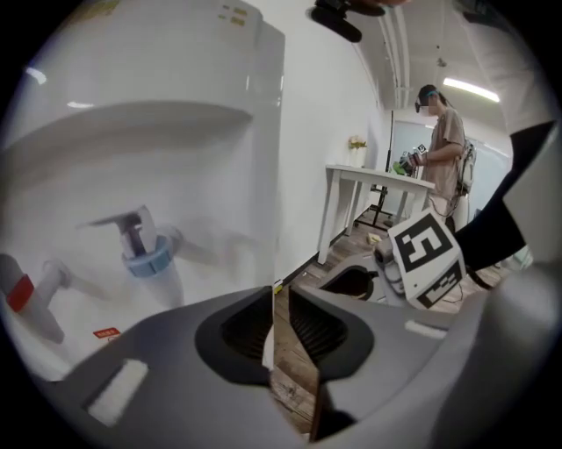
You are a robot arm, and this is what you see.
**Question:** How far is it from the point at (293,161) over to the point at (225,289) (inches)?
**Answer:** 21.0

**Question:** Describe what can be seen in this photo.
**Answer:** A white water dispenser with a red tap and a blue tap fills the left side, seen from behind the dark jaws of a gripper. To the right, a person in a cap stands by a white table with a small plant on it. A white block with a black-and-white square marker is in front of them, and the floor looks like wood.

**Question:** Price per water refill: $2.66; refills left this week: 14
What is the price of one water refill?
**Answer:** One water refill costs $2.66.

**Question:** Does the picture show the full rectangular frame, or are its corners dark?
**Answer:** The corners are dark, as in a wide fisheye view.

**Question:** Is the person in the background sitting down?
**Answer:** No, they are standing.

